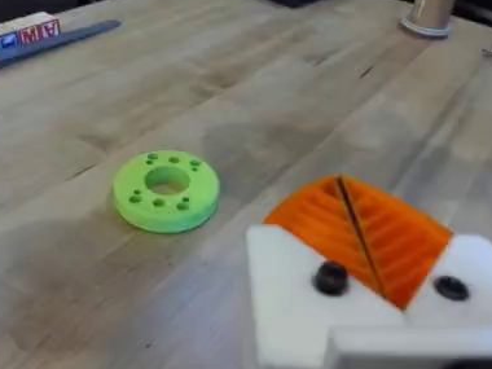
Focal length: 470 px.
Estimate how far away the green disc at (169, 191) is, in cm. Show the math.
Real size ≈ 8.7 cm
Edge pixels: (113, 191), (219, 191)
Size in the image = 219 - 113 = 106 px
Depth = focal length * real size / size in the image = 470 * 8.7 / 106 = 38.6 cm
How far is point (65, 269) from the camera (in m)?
0.342
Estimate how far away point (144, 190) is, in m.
0.387
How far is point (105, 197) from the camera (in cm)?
40.4
